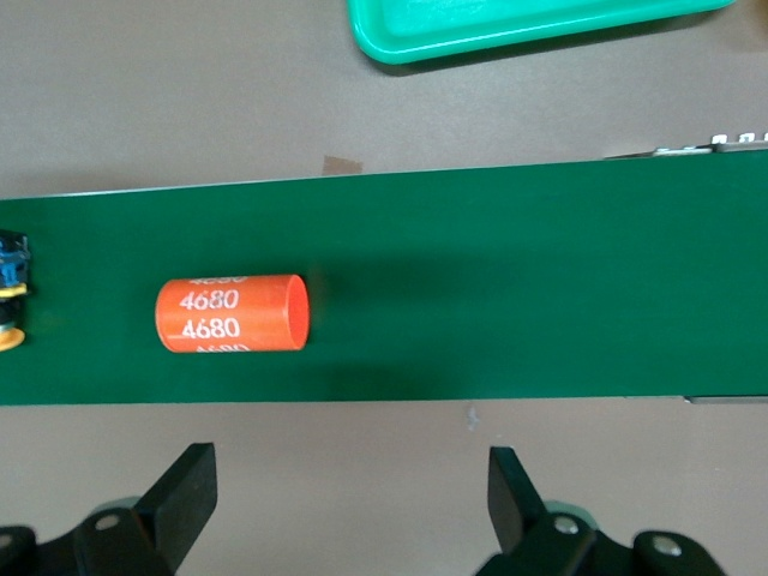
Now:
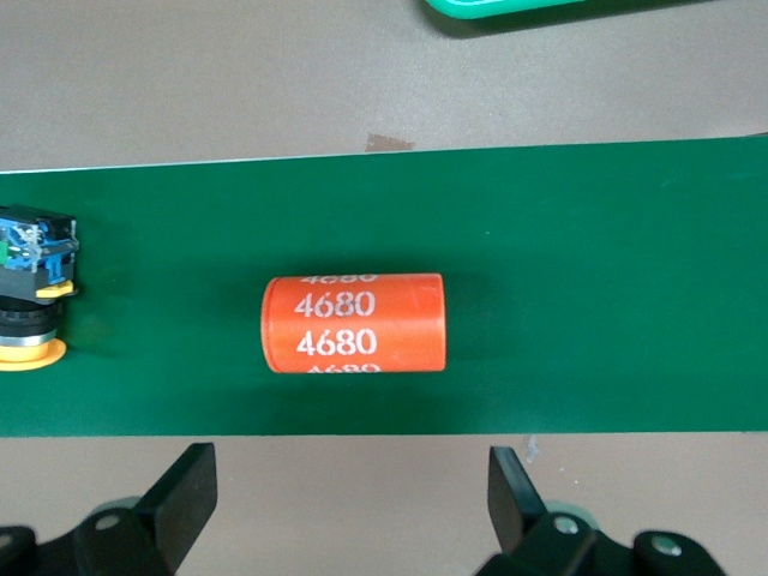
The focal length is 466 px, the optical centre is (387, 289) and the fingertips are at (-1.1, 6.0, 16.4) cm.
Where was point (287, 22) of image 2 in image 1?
[255, 66]
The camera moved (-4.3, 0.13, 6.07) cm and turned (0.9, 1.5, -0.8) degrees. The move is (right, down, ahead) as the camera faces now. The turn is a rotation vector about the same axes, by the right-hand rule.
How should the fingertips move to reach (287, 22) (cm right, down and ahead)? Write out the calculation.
Same point in image 1: (255, 66)
Lens distortion: small
With the camera's turn undone = (255, 66) rotated by (-0.9, -1.5, 0.8) degrees = (246, 71)
Shift in y = 71 - 22 = 49 px
Pixels from centre = 71 - 289 = -218 px
Depth = (focal length * move down - pixels from centre * move ahead) / shift = (466 * 0.13 - (-218) * 6.07) / 49 = (60.58 - (-1323.26)) / 49 = 1383.84 / 49 = 28.2 cm
Right of the camera ≈ -6.1 cm
Down from the camera ≈ -16.4 cm
Offset = (right, down, depth) - fingertips = (-6.1, -16.4, 28.2) - (-1.1, 6.0, 16.4) = (-5.0, -22.4, 11.8) cm
If I closed now, would that point be between the fingertips? no
